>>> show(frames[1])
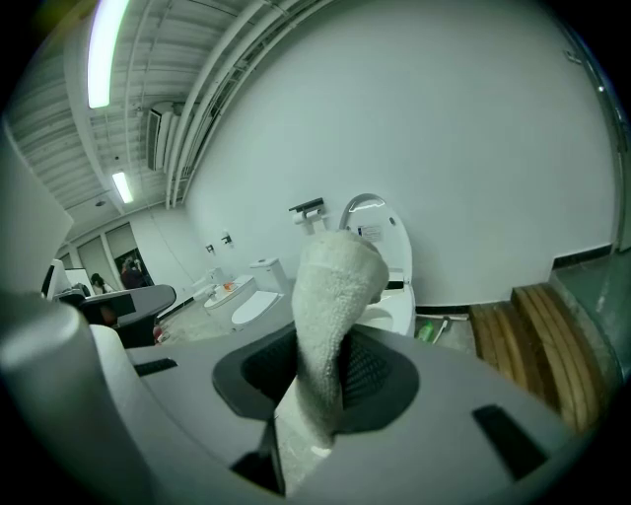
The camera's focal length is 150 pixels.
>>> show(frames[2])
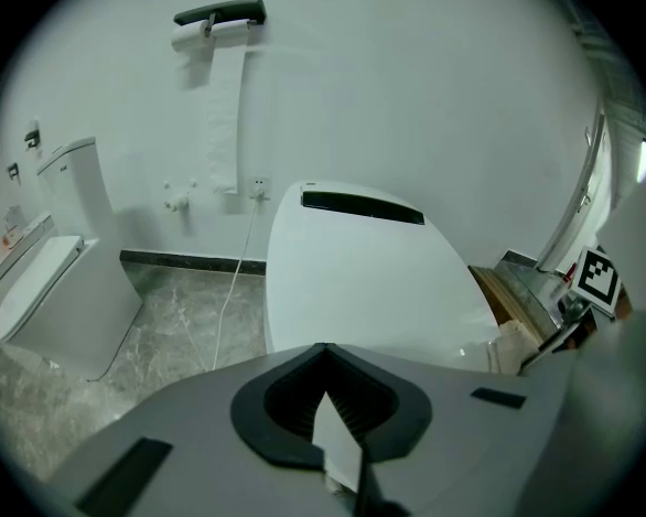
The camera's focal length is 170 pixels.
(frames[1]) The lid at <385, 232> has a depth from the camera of 0.781 m.
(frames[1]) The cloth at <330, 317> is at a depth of 0.080 m.
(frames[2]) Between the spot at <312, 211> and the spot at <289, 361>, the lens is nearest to the spot at <289, 361>.
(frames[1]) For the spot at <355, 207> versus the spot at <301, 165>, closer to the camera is the spot at <355, 207>.
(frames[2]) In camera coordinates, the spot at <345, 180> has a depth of 0.566 m.
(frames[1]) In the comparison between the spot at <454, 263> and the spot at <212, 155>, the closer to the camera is the spot at <454, 263>.
